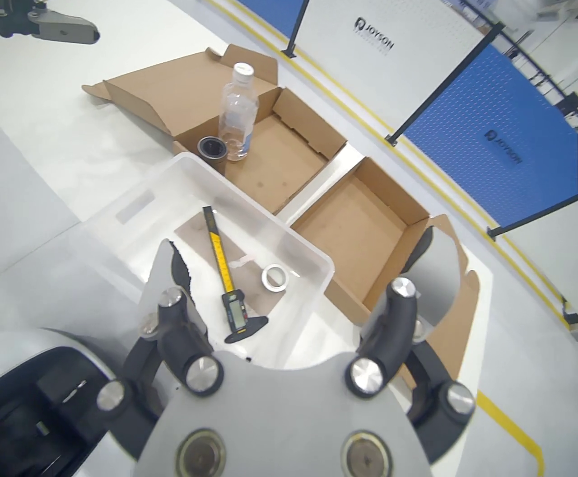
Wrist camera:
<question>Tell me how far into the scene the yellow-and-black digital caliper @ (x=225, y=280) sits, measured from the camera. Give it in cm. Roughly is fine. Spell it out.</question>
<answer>Thirty-five centimetres</answer>
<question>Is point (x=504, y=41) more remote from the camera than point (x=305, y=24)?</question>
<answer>No</answer>
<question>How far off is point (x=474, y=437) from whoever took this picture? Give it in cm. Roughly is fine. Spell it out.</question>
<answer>One hundred twelve centimetres</answer>
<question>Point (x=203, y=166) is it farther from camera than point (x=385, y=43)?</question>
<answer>No</answer>
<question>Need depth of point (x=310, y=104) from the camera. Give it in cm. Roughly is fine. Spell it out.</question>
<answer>Two hundred two centimetres</answer>
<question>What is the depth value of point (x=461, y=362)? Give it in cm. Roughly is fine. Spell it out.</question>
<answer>Forty-four centimetres</answer>
